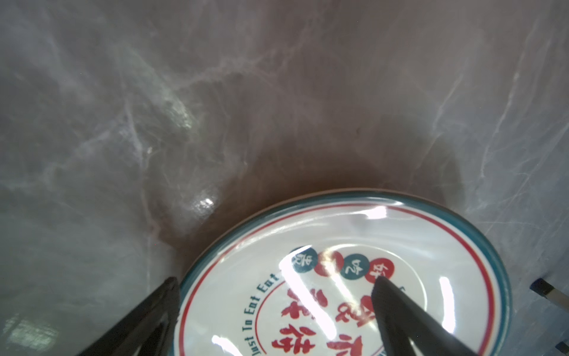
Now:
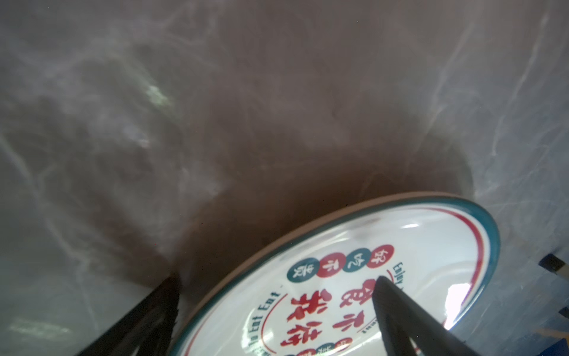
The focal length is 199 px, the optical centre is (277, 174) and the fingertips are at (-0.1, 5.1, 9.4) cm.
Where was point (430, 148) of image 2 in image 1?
[430, 165]
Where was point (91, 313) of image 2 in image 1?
[148, 277]
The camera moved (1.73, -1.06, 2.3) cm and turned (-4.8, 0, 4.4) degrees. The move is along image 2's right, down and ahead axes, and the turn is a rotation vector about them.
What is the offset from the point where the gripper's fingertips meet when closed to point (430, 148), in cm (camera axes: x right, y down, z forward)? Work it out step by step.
In image 1: (430, 165)
Lens distortion: small
Without the rotation = (430, 165) rotated by (4.8, 0, -4.4) degrees = (430, 136)
Disparity in y = 136 - 148 = -12 px
Pixels from centre = 136 - 174 = -38 px
Depth = (focal length * move down - pixels from centre * move ahead) / disparity = (199 * (-1.06) - (-38) * 2.3) / (-12) = (-210.94 - (-87.4)) / (-12) = -123.54 / (-12) = 10.3 cm
Right of the camera = (x - centre x) * depth / focal length = (430 - 277) * 10.3 / 199 = 7.9 cm
Down from the camera = (y - centre y) * depth / focal length = (148 - 174) * 10.3 / 199 = -1.3 cm
From the fingertips = (right, down, depth) - fingertips = (7.9, -1.3, 10.3) - (-0.1, 5.1, 9.4) = (8.0, -6.4, 0.9) cm
Between the fingers? no
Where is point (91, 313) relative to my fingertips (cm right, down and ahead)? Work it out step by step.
In image 1: (148, 277)
Lens distortion: small
Without the rotation = (148, 277) rotated by (4.8, 0, -4.4) degrees = (161, 266)
Disparity in x = 161 - 91 = 70 px
Pixels from centre = 161 - 277 = -116 px
Depth = (focal length * move right - pixels from centre * move ahead) / disparity = (199 * 1.73 - (-116) * 2.3) / 70 = (344.27 - (-266.8)) / 70 = 611.07 / 70 = 8.7 cm
Right of the camera ≈ -8.2 cm
Down from the camera ≈ 5.7 cm
From the fingertips = (right, down, depth) - fingertips = (-8.2, 5.7, 8.7) - (-0.1, 5.1, 9.4) = (-8.1, 0.6, -0.7) cm
Between the fingers? no
